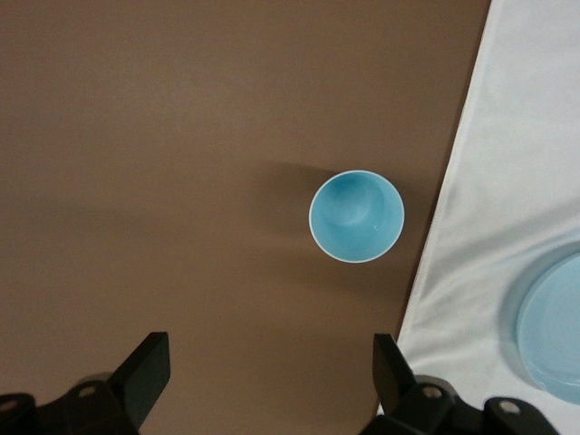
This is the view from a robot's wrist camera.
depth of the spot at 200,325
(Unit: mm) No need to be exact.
402
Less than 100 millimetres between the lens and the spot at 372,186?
No.
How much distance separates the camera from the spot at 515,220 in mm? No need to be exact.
365
